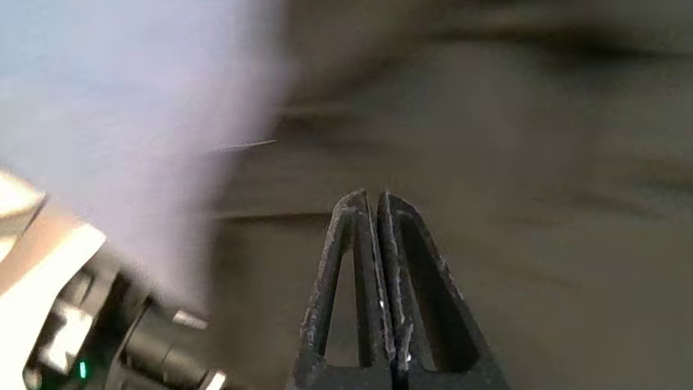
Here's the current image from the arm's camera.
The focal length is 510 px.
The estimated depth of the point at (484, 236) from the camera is 224 mm.
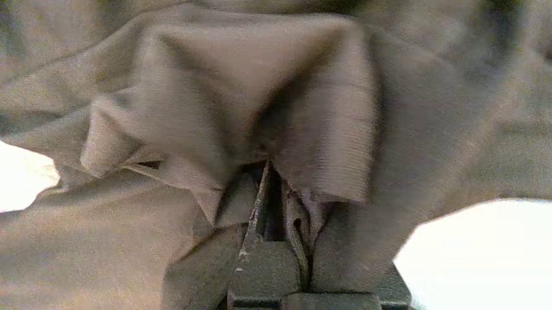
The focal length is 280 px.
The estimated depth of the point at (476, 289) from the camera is 130 mm.
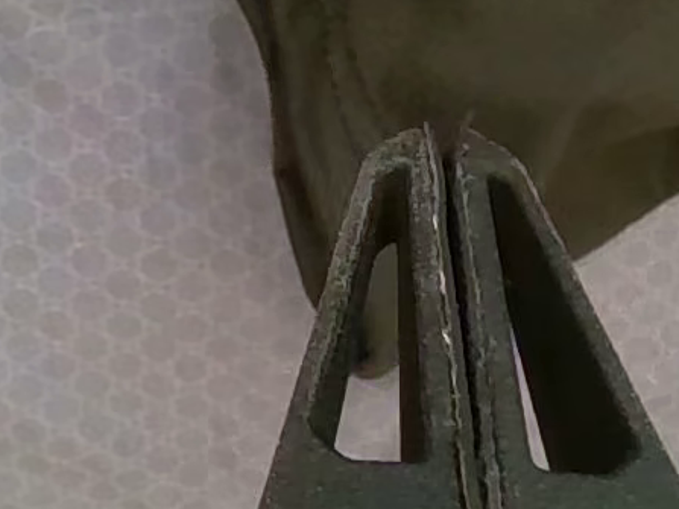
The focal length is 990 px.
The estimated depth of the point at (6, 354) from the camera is 193 mm.
